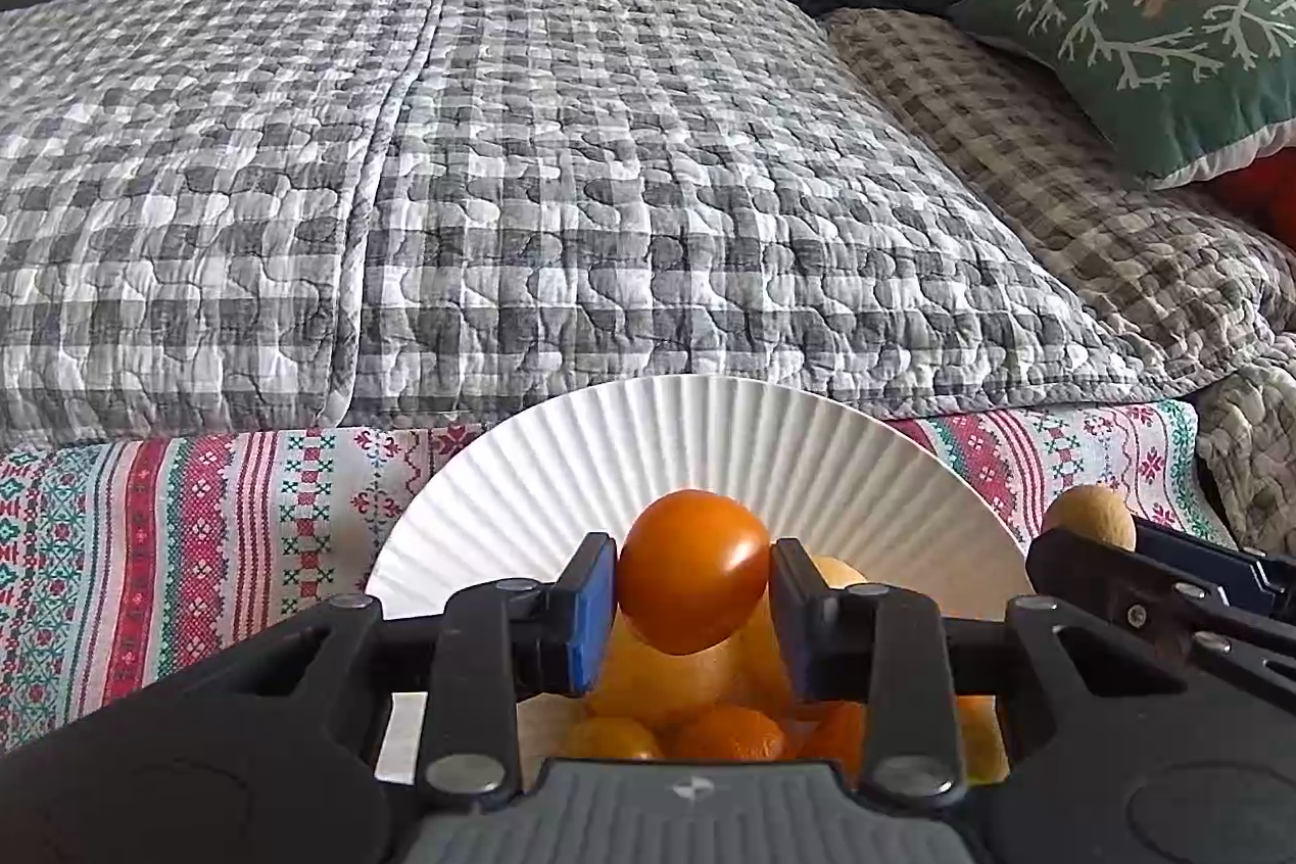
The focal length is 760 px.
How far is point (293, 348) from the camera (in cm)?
25.6
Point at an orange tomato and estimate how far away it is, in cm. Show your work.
Location: (693, 565)
Edges: (648, 642), (732, 501)
Span in the image = sqrt((732 - 648)^2 + (642 - 501)^2) = 164 px
True span: about 3.3 cm
Depth = focal length * true span / span in the image = 760 * 3.3 / 164 = 15.3 cm
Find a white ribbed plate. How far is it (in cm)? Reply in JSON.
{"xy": [829, 478], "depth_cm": 26.6}
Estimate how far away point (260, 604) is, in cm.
21.5
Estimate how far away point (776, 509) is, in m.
0.262
